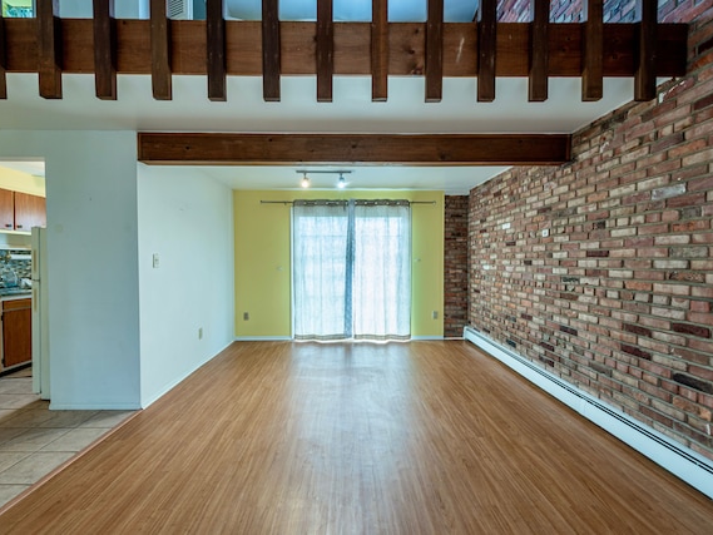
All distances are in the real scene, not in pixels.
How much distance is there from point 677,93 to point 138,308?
3997 mm

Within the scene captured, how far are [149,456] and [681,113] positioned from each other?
3828 mm

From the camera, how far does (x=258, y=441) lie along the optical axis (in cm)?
226

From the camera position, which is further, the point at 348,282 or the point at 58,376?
the point at 348,282

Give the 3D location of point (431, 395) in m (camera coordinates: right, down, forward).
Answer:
(0.70, 1.20, 3.06)

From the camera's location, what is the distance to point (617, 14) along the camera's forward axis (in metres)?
2.18

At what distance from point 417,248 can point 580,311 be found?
2.64m

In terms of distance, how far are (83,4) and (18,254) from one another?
343cm

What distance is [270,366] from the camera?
3.85 m

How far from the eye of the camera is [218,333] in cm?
442

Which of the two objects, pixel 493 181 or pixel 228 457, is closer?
pixel 228 457

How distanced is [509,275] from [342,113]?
8.93 ft

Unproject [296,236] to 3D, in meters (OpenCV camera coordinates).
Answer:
(-0.91, -0.47, 4.88)

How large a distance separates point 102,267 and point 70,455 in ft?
4.55

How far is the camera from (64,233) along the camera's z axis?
2.66 metres

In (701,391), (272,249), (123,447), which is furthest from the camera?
(272,249)

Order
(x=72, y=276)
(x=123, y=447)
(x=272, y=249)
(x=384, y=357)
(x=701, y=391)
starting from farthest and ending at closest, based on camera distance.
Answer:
(x=272, y=249)
(x=384, y=357)
(x=72, y=276)
(x=123, y=447)
(x=701, y=391)

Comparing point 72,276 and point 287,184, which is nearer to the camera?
point 72,276

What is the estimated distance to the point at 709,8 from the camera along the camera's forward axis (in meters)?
1.71

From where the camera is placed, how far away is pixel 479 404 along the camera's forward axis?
113 inches

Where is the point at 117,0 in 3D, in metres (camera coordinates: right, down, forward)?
(-1.84, -2.05, 2.47)

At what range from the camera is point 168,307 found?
3.14m

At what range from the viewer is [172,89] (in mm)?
1999
